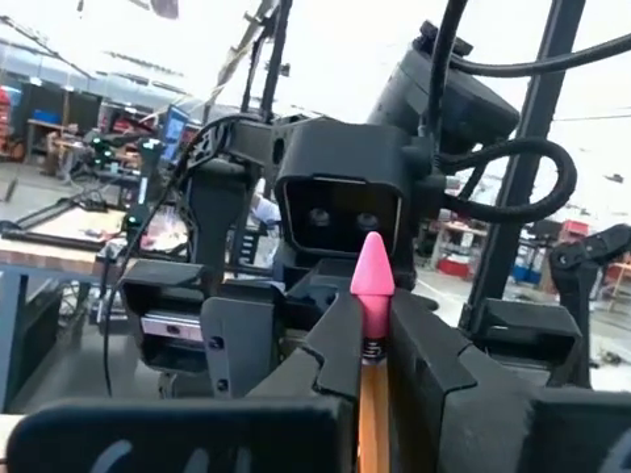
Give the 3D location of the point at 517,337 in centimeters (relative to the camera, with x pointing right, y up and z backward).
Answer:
(9.5, -4.7, -19.5)

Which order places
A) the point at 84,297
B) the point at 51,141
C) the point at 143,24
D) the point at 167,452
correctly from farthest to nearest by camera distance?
the point at 51,141 > the point at 143,24 > the point at 84,297 > the point at 167,452

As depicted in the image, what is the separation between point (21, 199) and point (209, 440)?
6226 mm

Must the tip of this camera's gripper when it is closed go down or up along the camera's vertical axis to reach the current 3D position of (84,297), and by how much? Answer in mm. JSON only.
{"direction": "down", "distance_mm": 353}

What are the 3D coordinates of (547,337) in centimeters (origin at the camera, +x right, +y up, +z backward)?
(10.7, -4.6, -18.9)

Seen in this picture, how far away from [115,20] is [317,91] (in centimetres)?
255.1

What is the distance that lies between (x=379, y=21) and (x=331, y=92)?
2.666 feet

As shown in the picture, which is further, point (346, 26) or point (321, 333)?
point (346, 26)

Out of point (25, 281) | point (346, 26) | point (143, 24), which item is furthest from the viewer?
point (143, 24)

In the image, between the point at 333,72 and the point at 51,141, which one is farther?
the point at 51,141

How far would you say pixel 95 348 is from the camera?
2422mm

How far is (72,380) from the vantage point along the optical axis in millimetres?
2051

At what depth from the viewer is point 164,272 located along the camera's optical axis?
234mm

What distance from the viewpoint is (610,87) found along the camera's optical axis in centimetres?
391.6

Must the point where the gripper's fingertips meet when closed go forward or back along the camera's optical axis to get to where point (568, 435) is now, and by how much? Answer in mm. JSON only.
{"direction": "back", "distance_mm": 73}

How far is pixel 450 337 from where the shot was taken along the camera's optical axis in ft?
0.256

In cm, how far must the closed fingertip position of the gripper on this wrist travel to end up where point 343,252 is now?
10.3

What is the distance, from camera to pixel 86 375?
6.989ft

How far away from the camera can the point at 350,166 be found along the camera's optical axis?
178mm

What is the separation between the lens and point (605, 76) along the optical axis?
153.18 inches

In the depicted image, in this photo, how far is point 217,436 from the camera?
1.38 inches

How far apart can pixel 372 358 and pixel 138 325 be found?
7.03 inches

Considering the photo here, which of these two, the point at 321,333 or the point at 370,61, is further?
the point at 370,61

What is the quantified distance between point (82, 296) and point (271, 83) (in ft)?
6.210

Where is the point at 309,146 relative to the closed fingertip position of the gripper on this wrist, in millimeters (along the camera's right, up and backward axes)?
(-18, 59, -75)

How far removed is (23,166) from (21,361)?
15.490 feet

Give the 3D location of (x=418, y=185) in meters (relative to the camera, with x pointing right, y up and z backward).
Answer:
(0.047, 0.023, -0.193)
